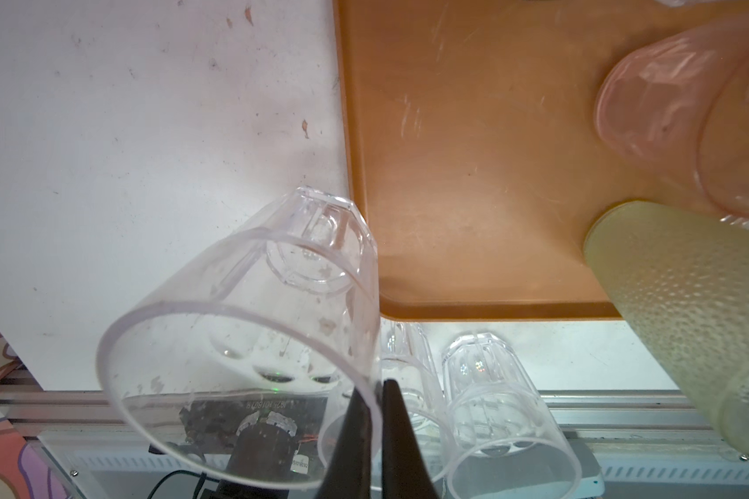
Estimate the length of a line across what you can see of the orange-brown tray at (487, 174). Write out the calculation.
Actual size ~ 19.9 cm
Edges: (546, 1), (546, 318)
Size in the image = 318 - 1 = 317 px
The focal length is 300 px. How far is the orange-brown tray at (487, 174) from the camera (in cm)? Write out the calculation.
Depth = focal length * actual size / size in the image = 300 * 19.9 / 317 = 18.8 cm
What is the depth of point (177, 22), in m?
0.172
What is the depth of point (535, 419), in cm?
18.9
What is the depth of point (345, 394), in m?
0.114
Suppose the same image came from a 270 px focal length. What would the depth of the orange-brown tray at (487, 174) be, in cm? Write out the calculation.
Depth = focal length * actual size / size in the image = 270 * 19.9 / 317 = 16.9 cm
